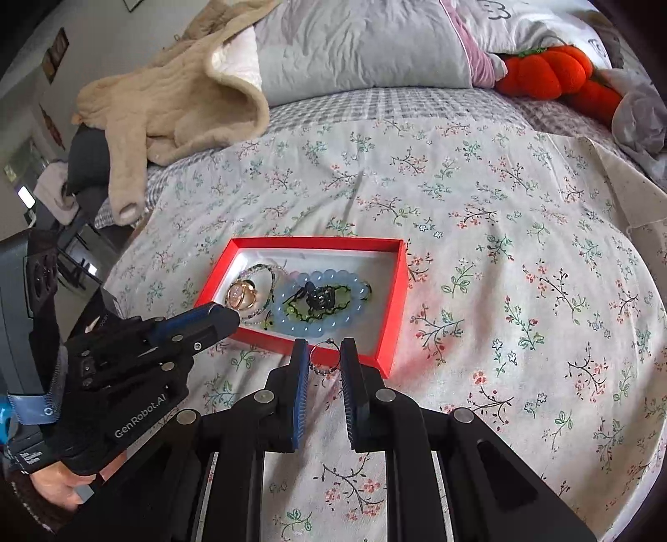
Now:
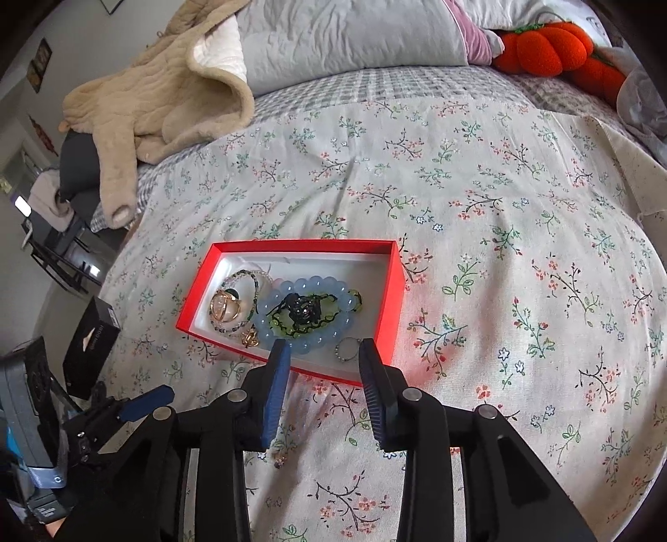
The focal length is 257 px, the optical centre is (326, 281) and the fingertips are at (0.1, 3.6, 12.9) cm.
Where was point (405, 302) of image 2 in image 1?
[408, 298]
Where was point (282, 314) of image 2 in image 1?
[297, 302]
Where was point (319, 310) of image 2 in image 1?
[334, 299]
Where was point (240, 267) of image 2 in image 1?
[257, 261]
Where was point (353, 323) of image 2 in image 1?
[364, 310]
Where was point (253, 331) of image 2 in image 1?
[269, 318]
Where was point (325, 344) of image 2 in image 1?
[338, 328]
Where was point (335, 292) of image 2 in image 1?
[348, 284]
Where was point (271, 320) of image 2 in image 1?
[287, 308]
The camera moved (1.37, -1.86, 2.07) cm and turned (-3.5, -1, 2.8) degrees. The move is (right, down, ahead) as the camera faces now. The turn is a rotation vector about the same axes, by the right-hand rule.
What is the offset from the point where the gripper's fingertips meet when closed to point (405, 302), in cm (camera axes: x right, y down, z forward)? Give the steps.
Match in image 1: (408, 298)
Lens distortion: small
Without the rotation = (408, 298) rotated by (3.5, 1, -2.8) degrees = (413, 278)
Shift in y = 278 - 302 = -24 px
Pixels from centre = 278 - 281 = -3 px
Depth = (focal length * move down - pixels from centre * move ahead) / shift = (257 * (-1.86) - (-3) * 2.07) / (-24) = (-478.02 - (-6.21)) / (-24) = -471.81 / (-24) = 19.7 cm
Right of the camera: about 6.4 cm
Down from the camera: about 1.7 cm
Offset = (right, down, depth) - fingertips = (6.4, 1.7, 19.7) - (0.1, 3.6, 12.9) = (6.3, -1.9, 6.8) cm
If I closed now, would that point be between the fingertips? no
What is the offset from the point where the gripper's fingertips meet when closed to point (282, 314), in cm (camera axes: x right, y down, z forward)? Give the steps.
Match in image 1: (297, 302)
Lens distortion: small
Without the rotation = (297, 302) rotated by (3.5, 1, -2.8) degrees = (302, 288)
Shift in y = 288 - 314 = -26 px
Pixels from centre = 288 - 281 = 7 px
Depth = (focal length * move down - pixels from centre * move ahead) / shift = (257 * (-1.86) - 7 * 2.07) / (-26) = (-478.02 - 14.49) / (-26) = -492.51 / (-26) = 18.9 cm
Right of the camera = (x - centre x) * depth / focal length = (282 - 326) * 18.9 / 257 = -3.2 cm
Down from the camera = (y - centre y) * depth / focal length = (314 - 281) * 18.9 / 257 = 2.4 cm
Offset = (right, down, depth) - fingertips = (-3.2, 2.4, 18.9) - (0.1, 3.6, 12.9) = (-3.3, -1.2, 6.0) cm
If I closed now, would that point be between the fingertips? no
